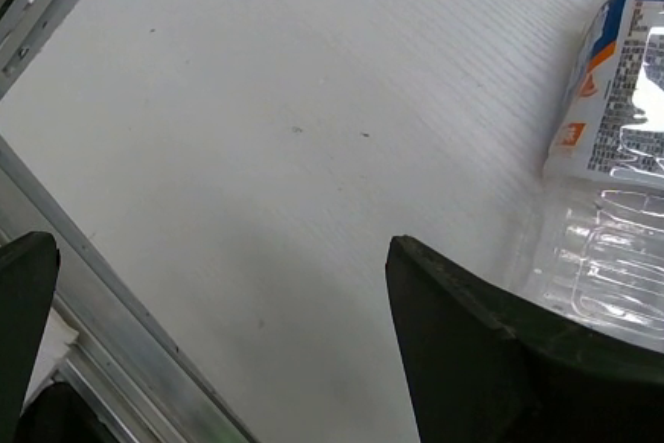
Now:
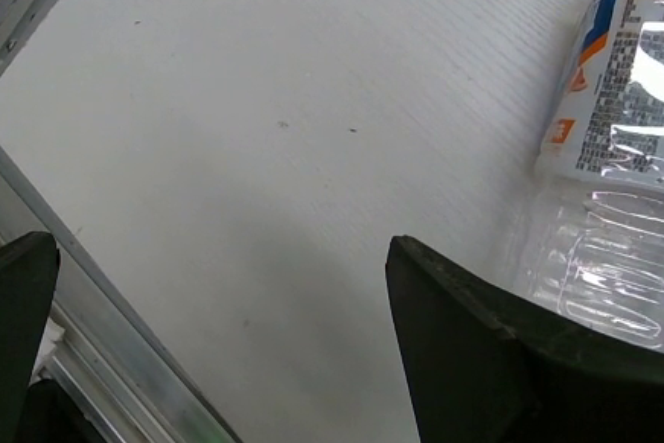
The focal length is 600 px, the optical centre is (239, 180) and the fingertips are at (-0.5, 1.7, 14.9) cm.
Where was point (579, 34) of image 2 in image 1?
[586, 42]
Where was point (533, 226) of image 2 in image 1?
[544, 226]
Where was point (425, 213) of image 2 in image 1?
[436, 216]
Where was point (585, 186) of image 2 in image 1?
[595, 185]
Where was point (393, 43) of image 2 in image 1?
[404, 51]
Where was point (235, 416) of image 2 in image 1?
[248, 416]
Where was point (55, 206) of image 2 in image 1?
[68, 211]
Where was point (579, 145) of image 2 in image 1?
[590, 146]
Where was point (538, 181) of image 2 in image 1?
[547, 183]
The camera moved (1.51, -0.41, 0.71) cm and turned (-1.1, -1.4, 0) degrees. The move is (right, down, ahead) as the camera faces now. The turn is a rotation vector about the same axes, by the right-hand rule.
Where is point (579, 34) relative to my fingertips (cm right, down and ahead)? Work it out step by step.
Same point in image 1: (586, 42)
Lens distortion: small
Without the rotation = (586, 42) rotated by (1.1, 1.4, 0) degrees = (608, 28)
Shift in x = 608 - 579 = 29 px
Pixels from centre = 608 - 239 = 369 px
Depth = (focal length × move right - pixels from centre × move ahead) / shift = (600 × 1.51 - 369 × 0.71) / 29 = (906 - 261.99) / 29 = 644.01 / 29 = 22.2 cm
Right of the camera ≈ 12.7 cm
Down from the camera ≈ -5.5 cm
Offset = (right, down, depth) - fingertips = (12.7, -5.5, 22.2) - (-0.5, 1.7, 14.9) = (13.2, -7.2, 7.3) cm
Would the fingertips close on that exact spot? no
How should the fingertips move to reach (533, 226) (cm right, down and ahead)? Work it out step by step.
Same point in image 1: (544, 226)
Lens distortion: small
Without the rotation = (544, 226) rotated by (1.1, 1.4, 0) degrees = (562, 215)
Shift in x = 562 - 533 = 29 px
Pixels from centre = 562 - 239 = 323 px
Depth = (focal length × move right - pixels from centre × move ahead) / shift = (600 × 1.51 - 323 × 0.71) / 29 = (906 - 229.33) / 29 = 676.67 / 29 = 23.3 cm
Right of the camera = (x - centre x) × depth / focal length = (533 - 239) × 23.3 / 600 = 11.4 cm
Down from the camera = (y - centre y) × depth / focal length = (226 - 180) × 23.3 / 600 = 1.8 cm
Offset = (right, down, depth) - fingertips = (11.4, 1.8, 23.3) - (-0.5, 1.7, 14.9) = (11.9, 0.1, 8.4) cm
Would the fingertips close on that exact spot? no
